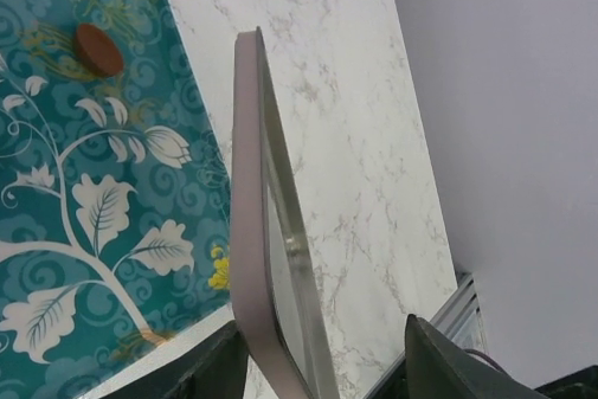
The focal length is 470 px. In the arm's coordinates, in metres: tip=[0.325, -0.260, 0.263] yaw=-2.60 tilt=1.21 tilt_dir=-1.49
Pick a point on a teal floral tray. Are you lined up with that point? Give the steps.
Teal floral tray: at (87, 184)
Going straight down, the gripper lands at: (50, 323)
Error right in the picture: about 0.016 m
Error up in the picture: about 0.099 m
Picture right, in the arm's axes = (cos(yaw), sin(yaw)) = (cos(-2.60), sin(-2.60)) = (-0.857, -0.516)
Picture up, in the arm's axes = (-sin(yaw), cos(yaw)) = (0.516, -0.857)
Move = error right * picture right + error up * picture up = 0.016 * (-0.857, -0.516) + 0.099 * (0.516, -0.857) = (0.037, -0.093) m
Goal = tip + move = (0.325, -0.260) + (0.037, -0.093) = (0.362, -0.353) m
Length of the move = sqrt(0.037^2 + (-0.093)^2) = 0.100 m
Lined up (within 0.02 m)? 0.100 >= 0.02, so no
